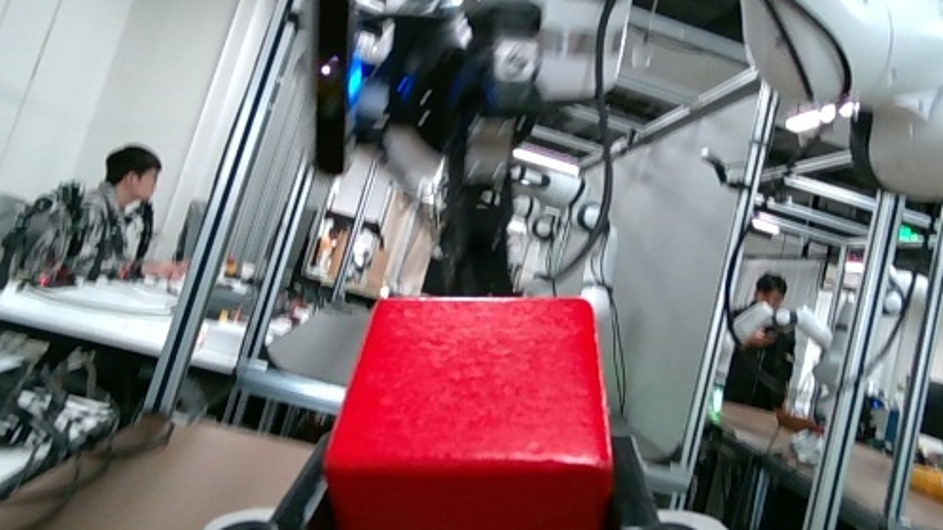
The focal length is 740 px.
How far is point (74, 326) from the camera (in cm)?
170.2
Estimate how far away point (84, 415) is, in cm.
103.5
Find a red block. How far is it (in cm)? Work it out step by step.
Location: (468, 453)
Opposite edges: (326, 465), (610, 465)
Size in pixels = 610 - 326 = 284 px
Physical size ≈ 5.0 cm
Depth = focal length × physical size / size in pixels = 740 × 5.0 / 284 = 13.0 cm
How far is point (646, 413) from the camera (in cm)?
227.4
